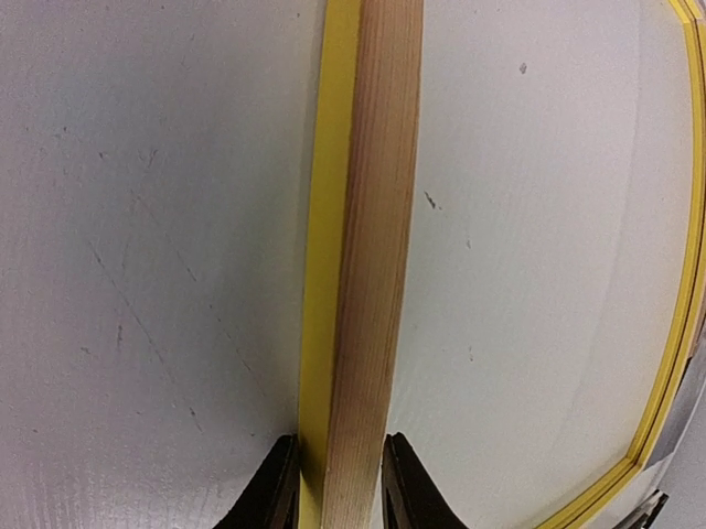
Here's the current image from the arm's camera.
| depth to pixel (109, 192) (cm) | 6.7 |
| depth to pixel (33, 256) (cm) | 6.2 |
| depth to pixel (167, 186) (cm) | 7.2 |
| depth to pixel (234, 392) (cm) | 8.6 |
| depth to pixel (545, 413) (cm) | 14.9 |
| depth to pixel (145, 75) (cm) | 6.5 |
